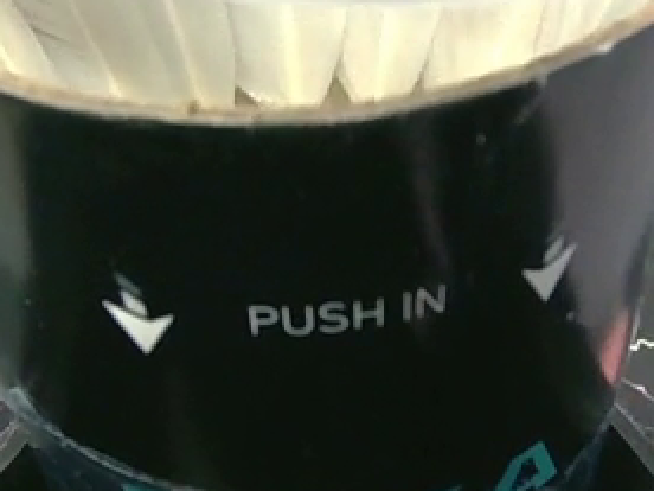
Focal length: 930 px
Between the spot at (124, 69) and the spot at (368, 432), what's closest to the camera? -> spot at (368, 432)
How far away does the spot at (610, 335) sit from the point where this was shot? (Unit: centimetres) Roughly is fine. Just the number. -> 8
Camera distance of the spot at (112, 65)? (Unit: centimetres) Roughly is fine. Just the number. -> 9
